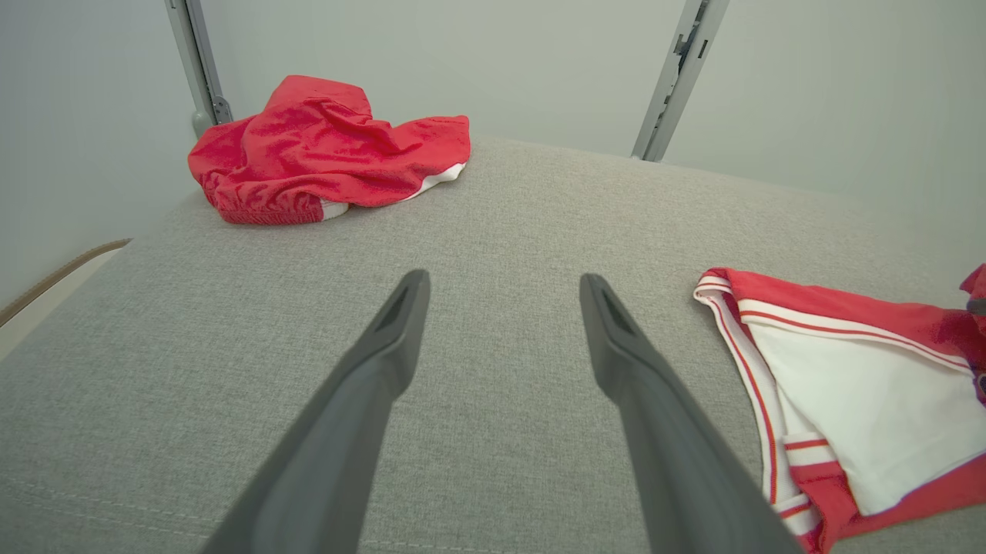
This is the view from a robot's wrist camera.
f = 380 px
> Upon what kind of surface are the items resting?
A grey fabric-covered surface.
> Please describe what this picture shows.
Two gripper fingers extend over a grey fabric-covered surface, with a crumpled red cloth item at the upper left, a folded red and white garment at the right, and pale panels behind.
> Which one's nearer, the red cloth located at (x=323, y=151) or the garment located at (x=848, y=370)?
Closer: the garment
